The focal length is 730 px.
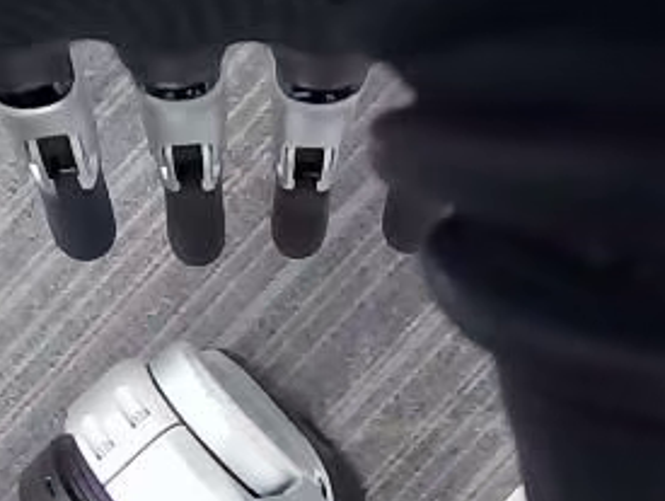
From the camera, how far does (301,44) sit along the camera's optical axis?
0.093m

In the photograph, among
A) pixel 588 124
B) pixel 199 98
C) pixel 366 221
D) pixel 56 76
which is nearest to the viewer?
pixel 588 124

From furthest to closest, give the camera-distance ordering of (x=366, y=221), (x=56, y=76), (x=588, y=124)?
(x=366, y=221), (x=56, y=76), (x=588, y=124)

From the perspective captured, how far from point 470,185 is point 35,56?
8.1 centimetres

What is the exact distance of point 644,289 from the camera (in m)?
0.063

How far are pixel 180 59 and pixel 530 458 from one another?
0.253 feet

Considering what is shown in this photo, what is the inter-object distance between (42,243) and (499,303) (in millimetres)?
509

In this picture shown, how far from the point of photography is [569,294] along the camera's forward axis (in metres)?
0.064

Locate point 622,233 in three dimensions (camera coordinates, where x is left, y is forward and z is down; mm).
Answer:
(-24, 62, -1)

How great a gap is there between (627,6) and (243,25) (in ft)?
0.168

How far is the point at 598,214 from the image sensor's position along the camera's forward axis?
6.3 cm

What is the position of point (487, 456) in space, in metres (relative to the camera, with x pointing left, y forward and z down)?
(-0.119, 0.561, 0.157)

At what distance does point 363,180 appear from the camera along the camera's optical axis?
551 millimetres

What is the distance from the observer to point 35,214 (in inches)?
20.61

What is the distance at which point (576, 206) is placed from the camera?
0.208 ft

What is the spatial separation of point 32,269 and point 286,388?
20.6 cm

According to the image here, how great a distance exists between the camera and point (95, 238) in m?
0.255

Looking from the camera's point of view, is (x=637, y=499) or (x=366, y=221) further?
(x=366, y=221)

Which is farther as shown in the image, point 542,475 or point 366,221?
point 366,221

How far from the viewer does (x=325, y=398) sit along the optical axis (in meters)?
0.547

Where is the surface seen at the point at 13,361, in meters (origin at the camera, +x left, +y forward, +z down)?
(0.234, 0.523, 0.082)

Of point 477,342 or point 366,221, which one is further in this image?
point 366,221

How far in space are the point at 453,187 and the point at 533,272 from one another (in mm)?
11
